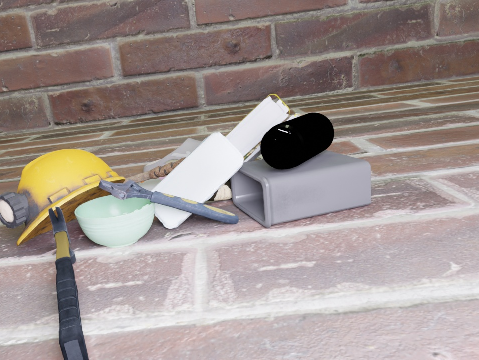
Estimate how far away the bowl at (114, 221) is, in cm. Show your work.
Opposite edges: (74, 214), (154, 214)
Physical span across the line of sight ≈ 15.0 cm
Span in the image = 154 - 74 = 80 px
Focal length ≈ 460 px
Distance = focal length * physical span / span in the image = 460 * 15.0 / 80 = 86.2 cm
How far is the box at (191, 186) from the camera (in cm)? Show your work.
Opposite edges: (156, 217), (232, 144)
Physical span across the line of sight ≈ 21.9 cm
Span in the image = sqrt((232 - 156)^2 + (217 - 144)^2) = 105 px
Distance = focal length * physical span / span in the image = 460 * 21.9 / 105 = 95.9 cm
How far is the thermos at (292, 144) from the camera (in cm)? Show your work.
Opposite edges: (263, 158), (331, 123)
Physical span across the line of sight ≈ 14.8 cm
Span in the image = sqrt((331 - 263)^2 + (158 - 123)^2) = 76 px
Distance = focal length * physical span / span in the image = 460 * 14.8 / 76 = 89.6 cm
